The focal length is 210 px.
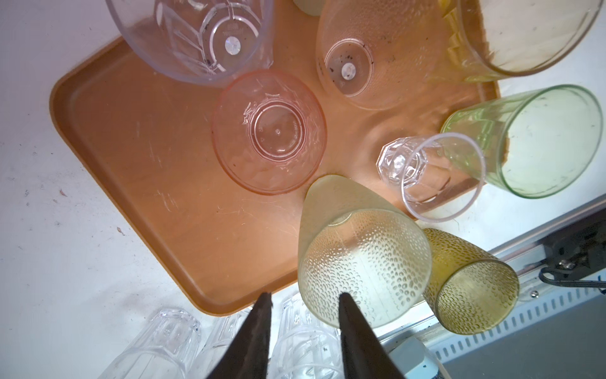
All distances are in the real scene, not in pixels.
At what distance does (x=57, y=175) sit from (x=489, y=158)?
39.0 cm

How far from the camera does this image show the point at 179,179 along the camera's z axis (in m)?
0.218

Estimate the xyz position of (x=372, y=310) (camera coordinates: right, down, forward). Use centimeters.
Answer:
(4.2, 7.0, 12.9)

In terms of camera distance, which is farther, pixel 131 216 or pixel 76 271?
pixel 76 271

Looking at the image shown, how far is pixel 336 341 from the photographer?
8.28 inches

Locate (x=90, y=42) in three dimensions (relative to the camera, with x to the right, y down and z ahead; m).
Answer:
(-0.189, -0.119, 0.187)

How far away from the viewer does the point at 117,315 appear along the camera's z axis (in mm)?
261

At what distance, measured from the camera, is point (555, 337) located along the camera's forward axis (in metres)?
0.300

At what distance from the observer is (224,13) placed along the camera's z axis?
18.2 centimetres

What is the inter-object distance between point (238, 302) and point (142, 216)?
14.1 cm

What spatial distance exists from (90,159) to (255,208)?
162mm

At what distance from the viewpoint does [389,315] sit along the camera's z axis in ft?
0.429

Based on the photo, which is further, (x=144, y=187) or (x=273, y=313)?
(x=273, y=313)

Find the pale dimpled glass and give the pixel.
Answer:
(360, 262)

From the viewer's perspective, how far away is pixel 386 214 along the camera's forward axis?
0.116 m

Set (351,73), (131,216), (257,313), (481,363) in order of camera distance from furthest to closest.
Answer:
(481,363) > (131,216) > (351,73) > (257,313)

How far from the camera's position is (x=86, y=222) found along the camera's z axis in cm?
22.9

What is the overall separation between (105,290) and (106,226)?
80 millimetres
